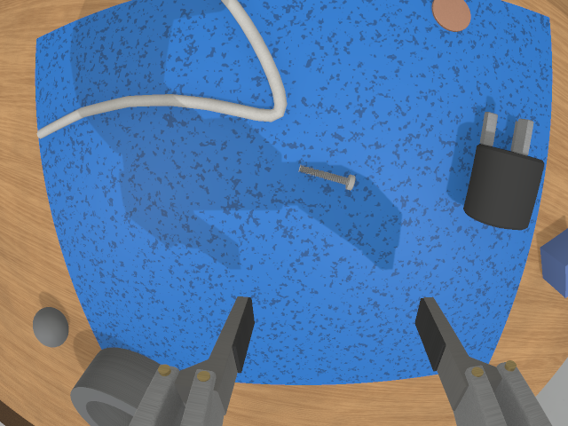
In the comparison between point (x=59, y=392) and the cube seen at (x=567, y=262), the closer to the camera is the cube seen at (x=567, y=262).
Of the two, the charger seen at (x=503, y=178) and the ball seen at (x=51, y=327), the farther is the ball.
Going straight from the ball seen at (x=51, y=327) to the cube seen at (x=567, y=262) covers 37 cm.
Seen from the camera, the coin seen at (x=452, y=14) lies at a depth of 11 cm.
